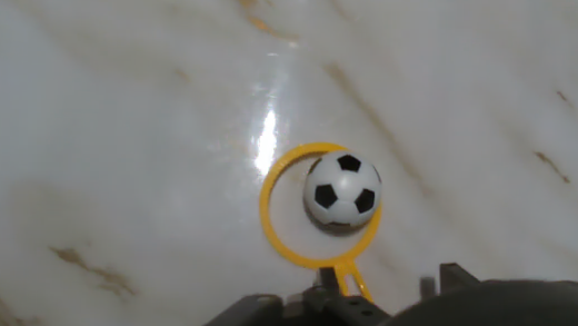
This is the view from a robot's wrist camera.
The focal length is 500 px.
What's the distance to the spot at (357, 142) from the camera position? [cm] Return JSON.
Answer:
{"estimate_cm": 25.1}
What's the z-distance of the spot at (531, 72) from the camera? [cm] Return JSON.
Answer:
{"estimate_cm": 25.8}
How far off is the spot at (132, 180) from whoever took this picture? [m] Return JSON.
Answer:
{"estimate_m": 0.245}
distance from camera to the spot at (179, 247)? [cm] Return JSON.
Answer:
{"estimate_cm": 24.1}
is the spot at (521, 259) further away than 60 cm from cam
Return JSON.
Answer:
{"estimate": false}
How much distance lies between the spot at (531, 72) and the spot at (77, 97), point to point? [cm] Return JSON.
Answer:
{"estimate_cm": 23.0}
